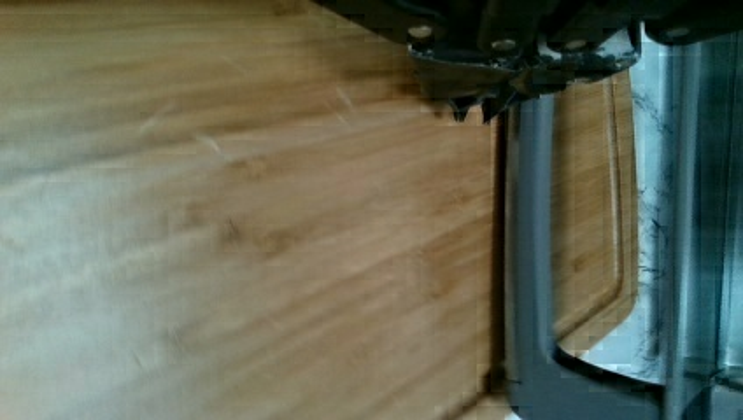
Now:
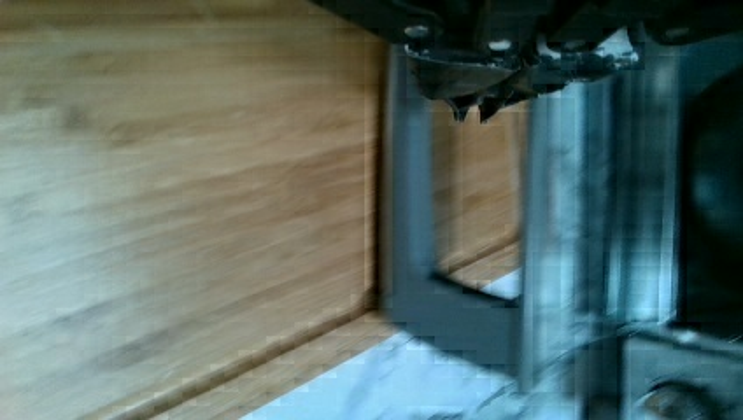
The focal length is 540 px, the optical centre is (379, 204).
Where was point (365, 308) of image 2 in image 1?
[483, 392]
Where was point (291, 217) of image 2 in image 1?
[419, 306]
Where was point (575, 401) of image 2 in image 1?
out of view
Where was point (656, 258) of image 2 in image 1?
out of view
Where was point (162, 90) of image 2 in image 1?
[308, 190]
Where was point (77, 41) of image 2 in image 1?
[233, 148]
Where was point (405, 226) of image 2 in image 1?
[530, 309]
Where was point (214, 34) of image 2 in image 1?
[353, 124]
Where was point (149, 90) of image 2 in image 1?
[297, 191]
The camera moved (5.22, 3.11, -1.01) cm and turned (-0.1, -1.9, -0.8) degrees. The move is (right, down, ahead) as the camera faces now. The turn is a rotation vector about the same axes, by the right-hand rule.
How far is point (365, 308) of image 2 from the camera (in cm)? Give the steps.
Same point in image 1: (483, 392)
Lens distortion: small
With the camera's turn undone = (483, 392) rotated by (0.1, 1.9, 0.8) degrees = (499, 394)
Parallax in x = 499 - 365 = 134 px
Pixels from centre = 499 - 379 = 120 px
Depth = (focal length × move right - pixels from centre × move ahead) / parallax = (540 × 5.22 - 120 × (-1.01)) / 134 = (2818.8 - (-121.2)) / 134 = 2940 / 134 = 21.9 cm
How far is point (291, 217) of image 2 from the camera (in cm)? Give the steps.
Same point in image 1: (419, 306)
Lens distortion: small
With the camera's turn undone = (419, 306) rotated by (0.1, 1.9, 0.8) degrees = (436, 306)
Parallax in x = 436 - 291 = 145 px
Pixels from centre = 436 - 379 = 57 px
Depth = (focal length × move right - pixels from centre × move ahead) / parallax = (540 × 5.22 - 57 × (-1.01)) / 145 = (2818.8 - (-57.57)) / 145 = 2876.37 / 145 = 19.8 cm
